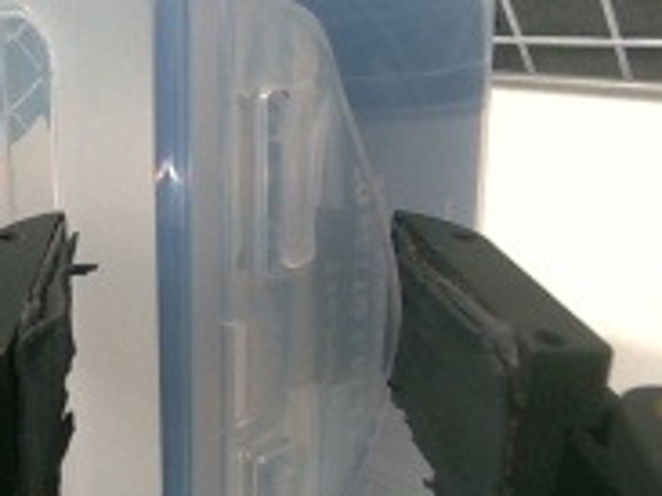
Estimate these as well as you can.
range to point column 620, row 483 ... 0.070 m
point column 9, row 262 → point column 493, row 432 length ... 0.052 m
viewer distance to point column 482, row 287 ... 0.088 m
farther of point column 493, row 432 and point column 660, row 327 ... point column 660, row 327
distance camera to point column 9, row 262 ... 0.082 m
distance camera to point column 642, row 486 ... 0.067 m
estimated depth of point column 475, row 320 ... 0.084 m
